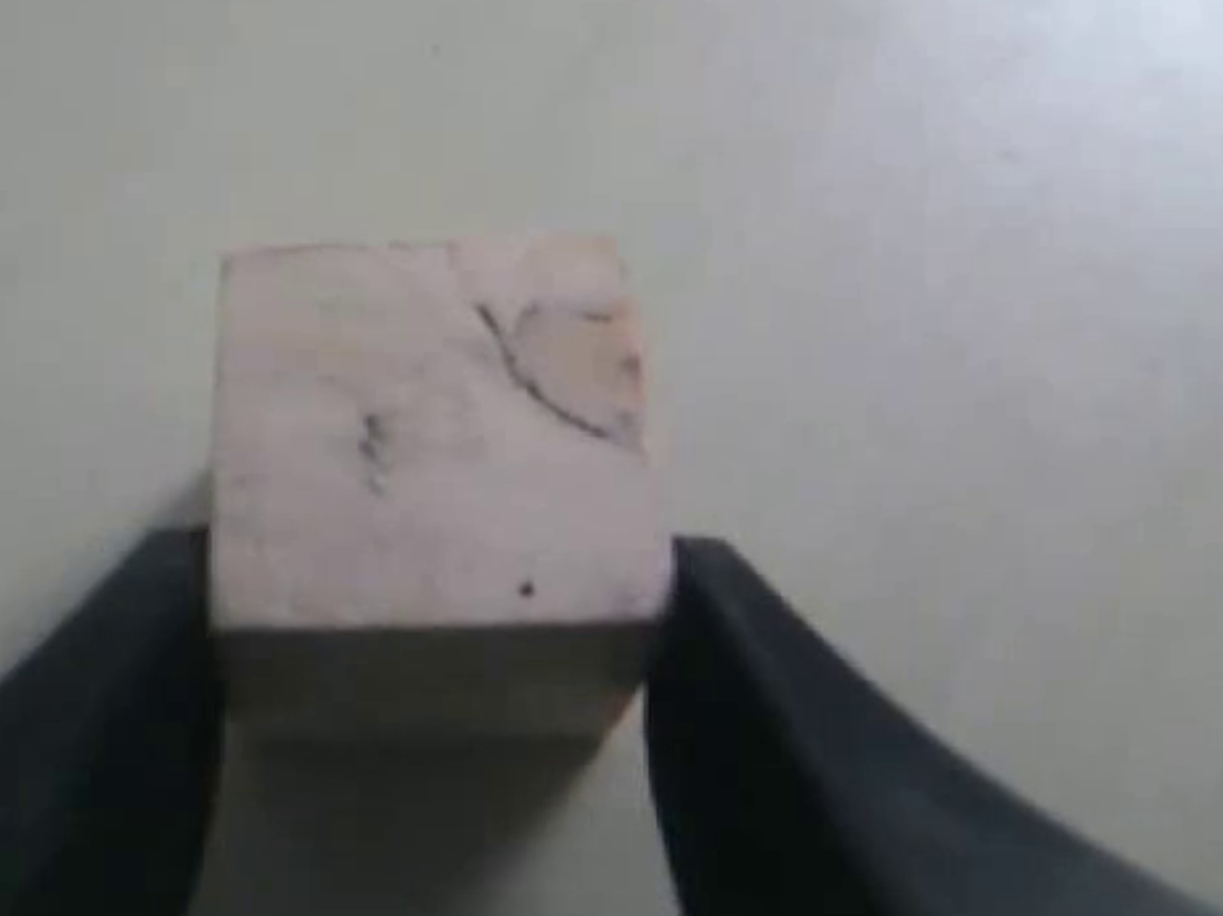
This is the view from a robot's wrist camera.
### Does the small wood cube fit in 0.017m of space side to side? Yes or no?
No

